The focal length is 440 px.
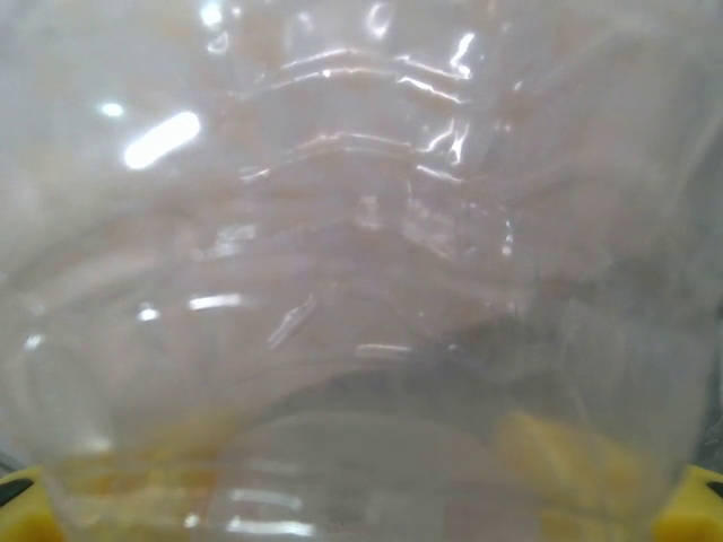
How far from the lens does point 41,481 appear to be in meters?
0.064

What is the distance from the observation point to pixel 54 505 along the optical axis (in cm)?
5.9

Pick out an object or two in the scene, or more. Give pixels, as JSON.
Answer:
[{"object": "crumpled clear bottle", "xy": [362, 260]}]

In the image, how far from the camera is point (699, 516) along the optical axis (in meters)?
0.057
